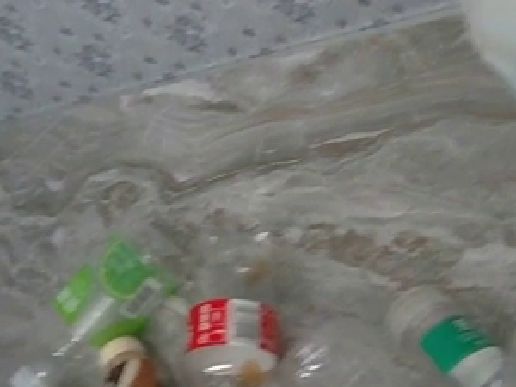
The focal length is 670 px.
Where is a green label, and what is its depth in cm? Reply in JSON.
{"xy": [451, 337], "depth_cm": 37.0}
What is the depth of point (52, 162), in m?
0.708
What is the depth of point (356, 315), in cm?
45.6
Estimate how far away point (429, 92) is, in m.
0.528
